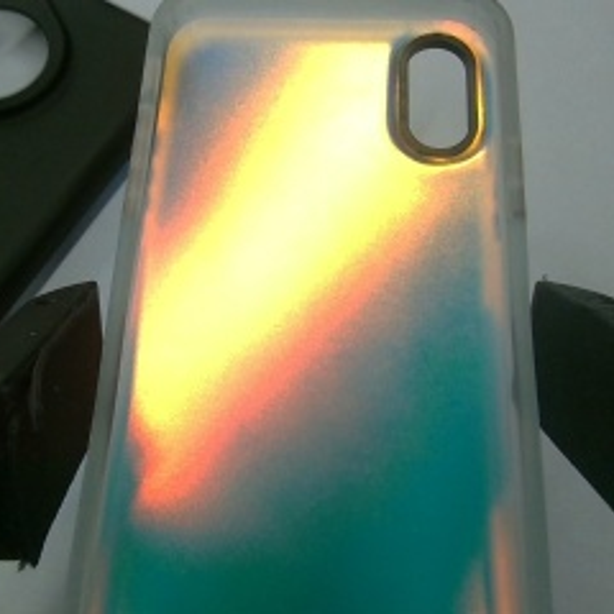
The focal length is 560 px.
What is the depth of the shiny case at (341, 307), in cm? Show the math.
Real size: about 6.5 cm
Edge pixels: (111, 307), (528, 307)
Size in the image = 528 - 111 = 417 px
Depth = focal length * real size / size in the image = 560 * 6.5 / 417 = 8.7 cm
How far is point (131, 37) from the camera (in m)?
0.146
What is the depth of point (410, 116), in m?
0.096
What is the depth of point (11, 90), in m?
0.150
